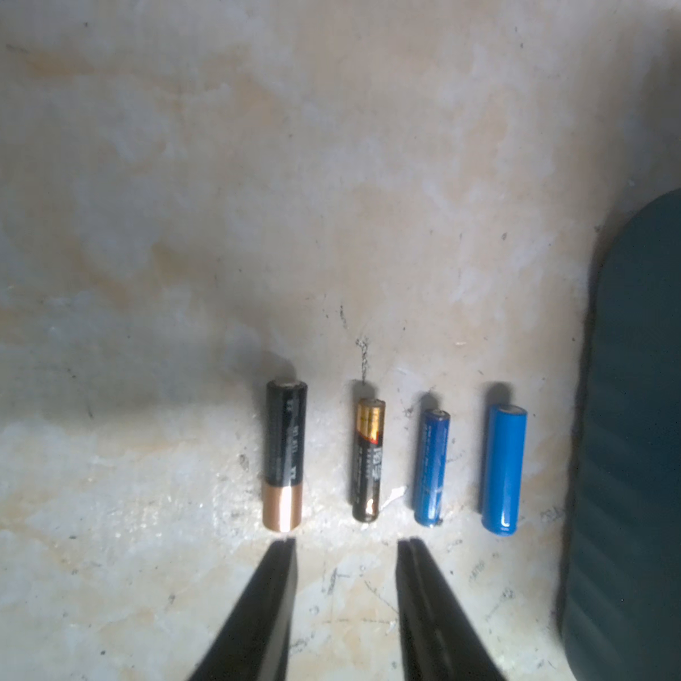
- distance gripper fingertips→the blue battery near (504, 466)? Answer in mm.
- 80 millimeters
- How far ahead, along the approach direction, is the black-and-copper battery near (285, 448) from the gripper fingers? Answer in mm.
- 36 millimeters
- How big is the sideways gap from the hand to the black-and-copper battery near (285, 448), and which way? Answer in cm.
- 2.5 centimeters left
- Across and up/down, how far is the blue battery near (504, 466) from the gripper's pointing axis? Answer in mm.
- 58 millimeters right, then 21 millimeters down
